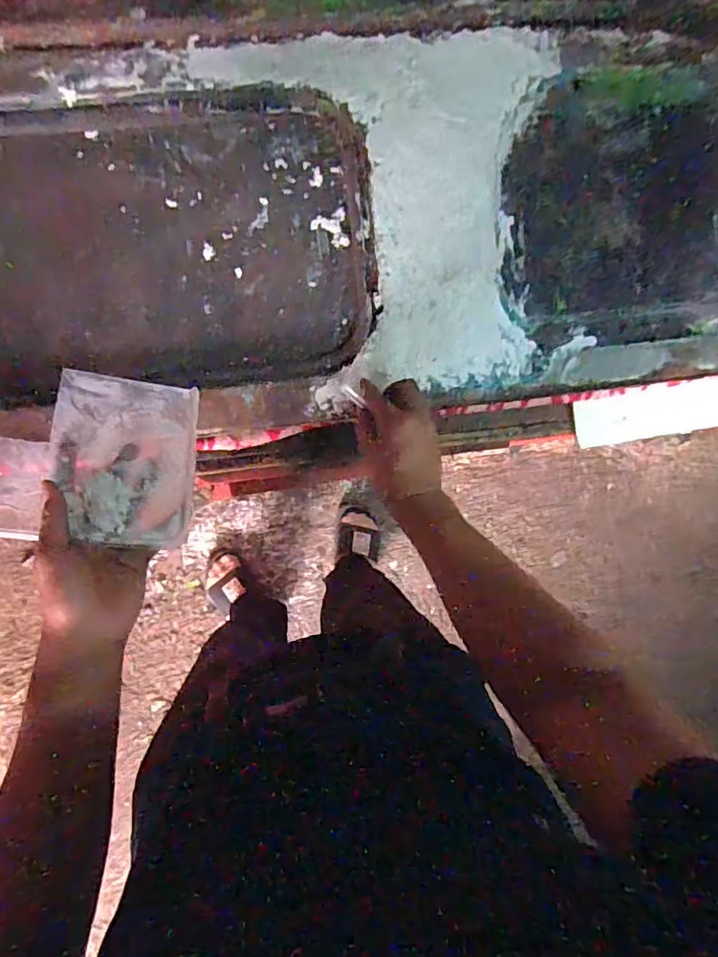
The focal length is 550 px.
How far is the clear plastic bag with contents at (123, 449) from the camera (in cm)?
45.0
